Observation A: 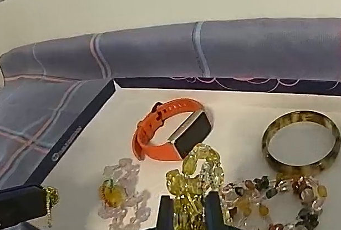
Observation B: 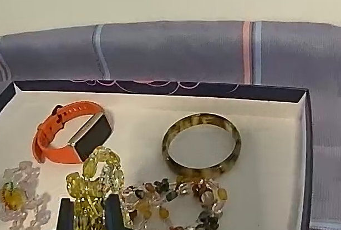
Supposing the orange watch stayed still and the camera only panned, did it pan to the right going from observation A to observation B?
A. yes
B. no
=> A
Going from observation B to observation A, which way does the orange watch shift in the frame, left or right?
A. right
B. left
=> A
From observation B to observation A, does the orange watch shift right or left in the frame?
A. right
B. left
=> A
